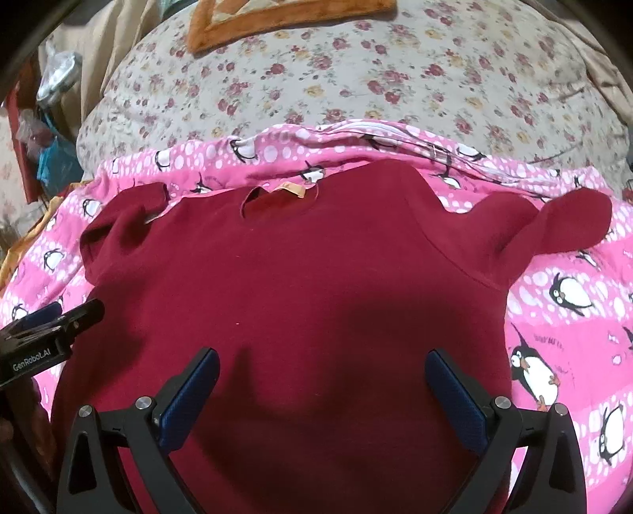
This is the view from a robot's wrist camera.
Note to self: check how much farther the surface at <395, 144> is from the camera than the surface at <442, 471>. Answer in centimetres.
19.2cm
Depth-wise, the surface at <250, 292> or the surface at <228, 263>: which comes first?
the surface at <250, 292>
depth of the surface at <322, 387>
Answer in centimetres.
11.6cm
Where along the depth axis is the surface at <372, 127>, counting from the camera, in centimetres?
25.6cm
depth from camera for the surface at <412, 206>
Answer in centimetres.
19.8cm
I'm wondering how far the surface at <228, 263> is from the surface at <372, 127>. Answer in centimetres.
23.5cm
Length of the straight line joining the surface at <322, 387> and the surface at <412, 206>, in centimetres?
16.7cm
